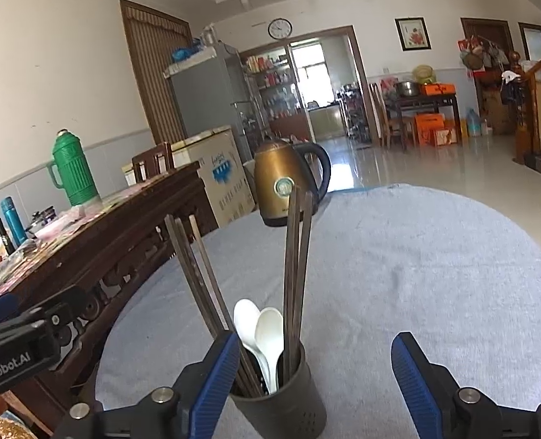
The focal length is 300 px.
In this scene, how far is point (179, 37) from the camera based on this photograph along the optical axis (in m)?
3.297

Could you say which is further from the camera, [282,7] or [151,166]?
[282,7]

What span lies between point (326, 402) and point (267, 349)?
0.099 m

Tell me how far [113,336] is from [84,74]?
6.923 ft

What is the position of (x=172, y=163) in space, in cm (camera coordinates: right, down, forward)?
(-52.1, -30.2, 152.6)

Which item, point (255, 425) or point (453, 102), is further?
point (453, 102)

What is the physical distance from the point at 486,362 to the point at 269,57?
5.000 m

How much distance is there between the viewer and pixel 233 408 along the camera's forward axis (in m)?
0.302

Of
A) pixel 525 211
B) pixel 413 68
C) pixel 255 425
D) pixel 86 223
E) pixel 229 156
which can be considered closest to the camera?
pixel 255 425

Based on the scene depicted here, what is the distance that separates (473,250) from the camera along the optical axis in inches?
16.84

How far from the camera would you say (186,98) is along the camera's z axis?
2.999 m

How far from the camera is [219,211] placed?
2.177m

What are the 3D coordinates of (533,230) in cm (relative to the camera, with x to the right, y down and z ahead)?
(154.6, 1.1, 129.8)

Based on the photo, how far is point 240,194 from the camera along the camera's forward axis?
2686mm

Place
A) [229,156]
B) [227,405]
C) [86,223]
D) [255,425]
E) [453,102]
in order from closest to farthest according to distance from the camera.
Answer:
1. [255,425]
2. [227,405]
3. [86,223]
4. [229,156]
5. [453,102]

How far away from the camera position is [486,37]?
3.366 metres

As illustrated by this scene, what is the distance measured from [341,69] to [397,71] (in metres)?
0.884

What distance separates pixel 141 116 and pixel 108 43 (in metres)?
0.789

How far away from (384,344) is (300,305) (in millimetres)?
162

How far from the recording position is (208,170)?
2138 millimetres

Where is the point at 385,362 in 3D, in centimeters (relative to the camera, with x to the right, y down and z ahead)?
(12.8, 16.1, 29.7)

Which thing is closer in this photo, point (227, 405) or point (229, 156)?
point (227, 405)

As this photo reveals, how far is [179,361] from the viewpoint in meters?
0.411
